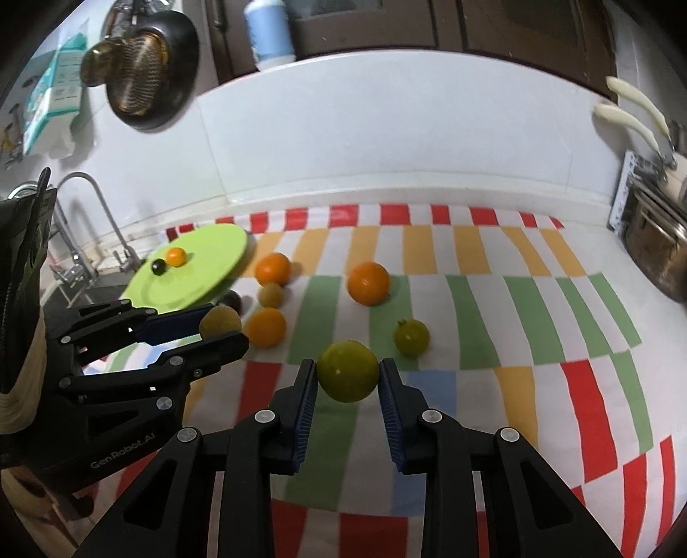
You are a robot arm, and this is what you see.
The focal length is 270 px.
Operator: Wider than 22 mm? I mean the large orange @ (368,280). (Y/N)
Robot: Y
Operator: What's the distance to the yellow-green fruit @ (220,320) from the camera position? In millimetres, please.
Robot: 143 mm
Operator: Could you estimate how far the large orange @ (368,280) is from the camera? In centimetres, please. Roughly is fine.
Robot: 23 cm
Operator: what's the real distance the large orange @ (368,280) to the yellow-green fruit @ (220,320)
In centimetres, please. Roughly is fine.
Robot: 13 cm
